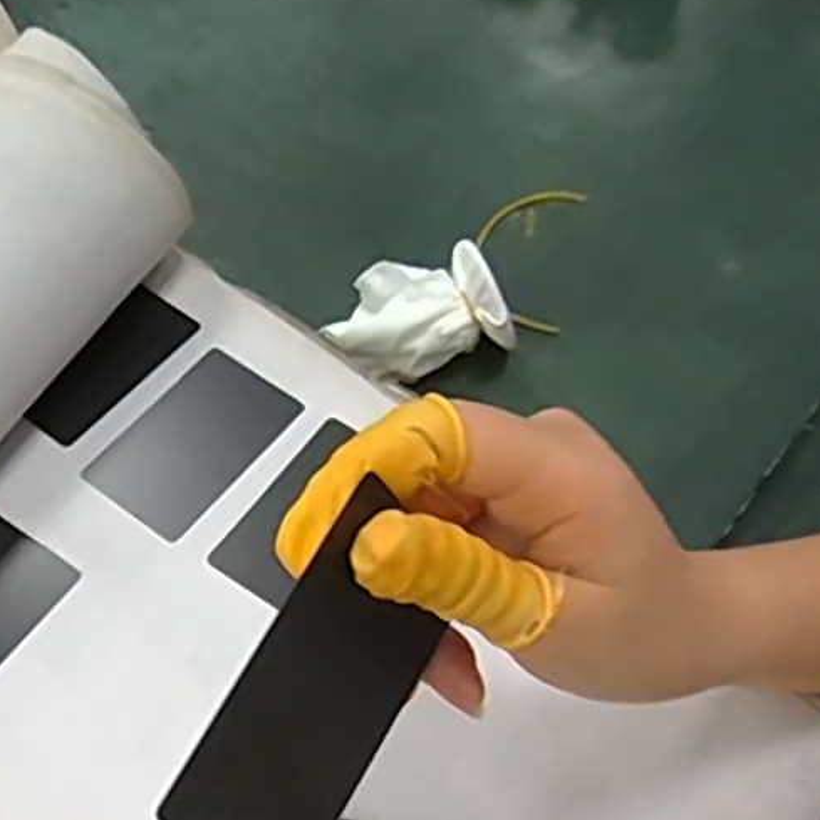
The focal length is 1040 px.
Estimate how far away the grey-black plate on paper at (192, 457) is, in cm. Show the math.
Edges: (259, 376), (124, 512)
True size ≈ 8.2 cm
Apparent size = √((259 − 124)² + (512 − 376)²) = 192 px
Distance = focal length × true size ÷ apparent size = 1040 × 8.2 ÷ 192 = 44.4 cm
